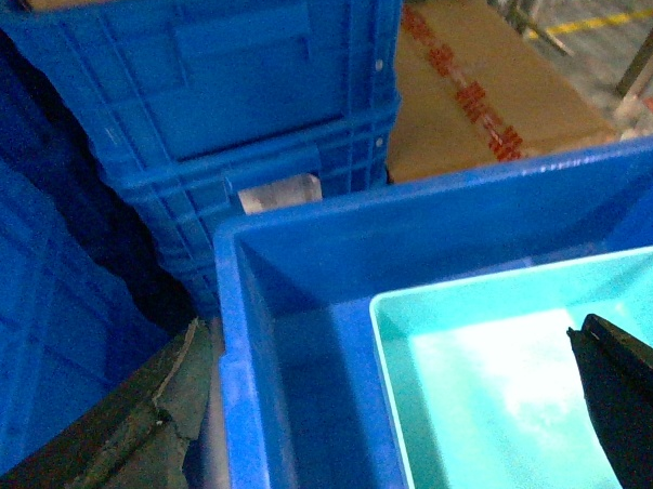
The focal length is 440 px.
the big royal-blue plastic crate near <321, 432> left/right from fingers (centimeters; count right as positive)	-4
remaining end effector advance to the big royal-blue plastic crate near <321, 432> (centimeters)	20
